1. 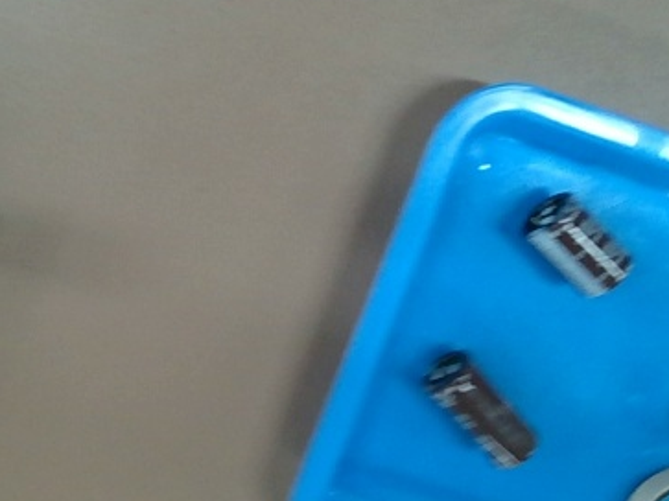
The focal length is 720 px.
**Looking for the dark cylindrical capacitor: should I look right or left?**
right

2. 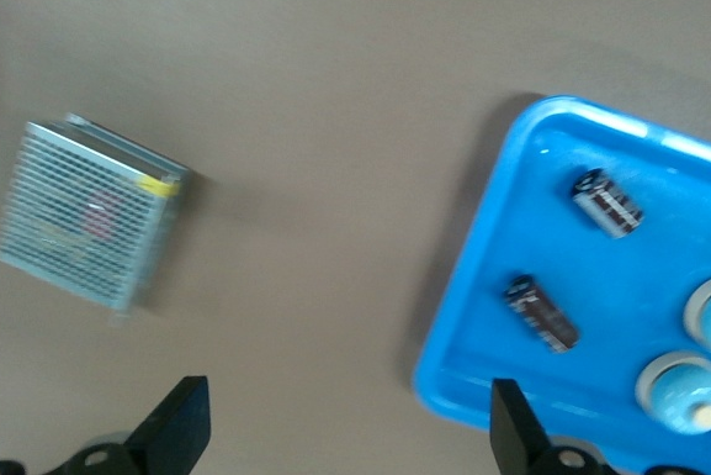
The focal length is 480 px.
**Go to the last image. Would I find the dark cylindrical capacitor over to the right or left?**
right

